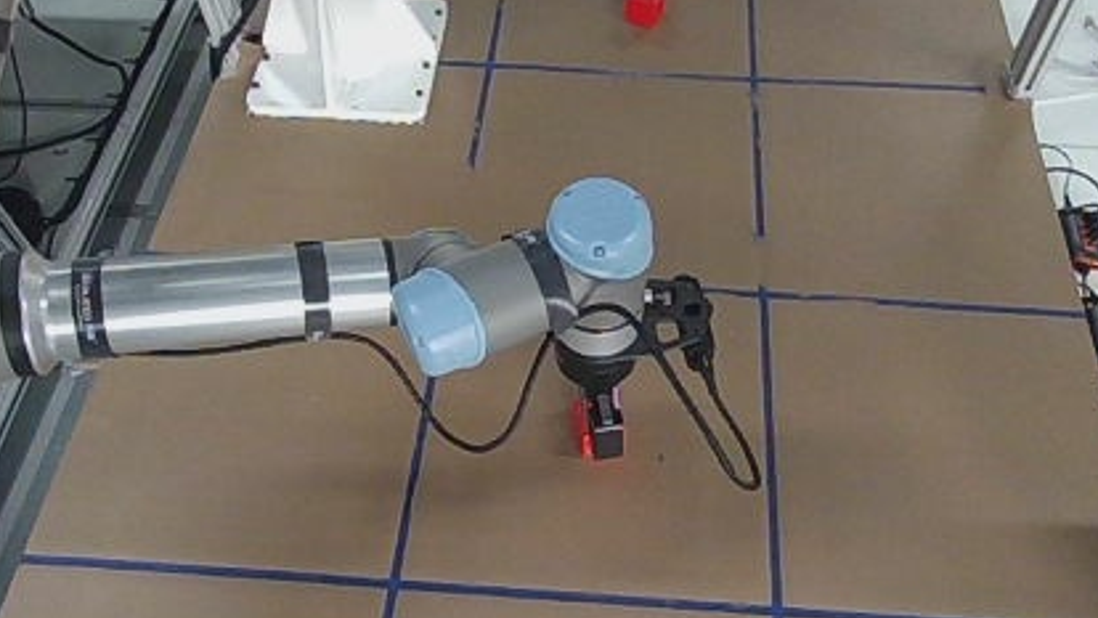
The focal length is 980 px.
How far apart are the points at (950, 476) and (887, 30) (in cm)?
76.6
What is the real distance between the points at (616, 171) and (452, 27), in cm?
39.6
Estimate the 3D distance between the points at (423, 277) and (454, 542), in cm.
44.7
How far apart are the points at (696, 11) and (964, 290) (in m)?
0.627
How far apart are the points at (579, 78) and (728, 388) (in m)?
0.565
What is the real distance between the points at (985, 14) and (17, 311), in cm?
143.9
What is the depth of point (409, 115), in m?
1.409
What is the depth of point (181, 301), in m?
0.742
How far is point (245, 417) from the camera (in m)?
1.141
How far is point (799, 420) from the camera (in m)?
1.136
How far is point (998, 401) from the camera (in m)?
1.152
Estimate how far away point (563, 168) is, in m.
1.360
